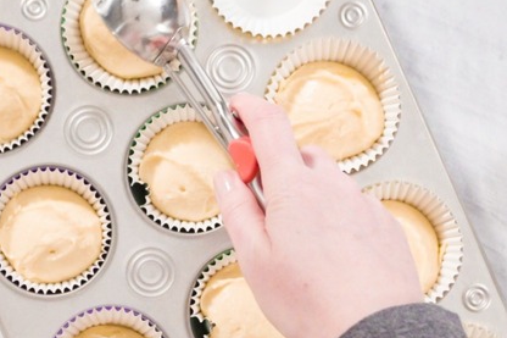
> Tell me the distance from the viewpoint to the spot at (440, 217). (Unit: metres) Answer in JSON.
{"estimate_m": 0.672}
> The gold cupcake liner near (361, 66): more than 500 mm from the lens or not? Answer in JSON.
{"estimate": true}
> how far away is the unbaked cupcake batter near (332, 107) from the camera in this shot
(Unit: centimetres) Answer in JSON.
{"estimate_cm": 66.4}
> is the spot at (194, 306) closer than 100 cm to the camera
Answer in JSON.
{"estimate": true}
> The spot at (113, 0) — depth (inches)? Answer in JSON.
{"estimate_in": 24.7}
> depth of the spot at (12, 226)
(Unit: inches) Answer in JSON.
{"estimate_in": 25.6}
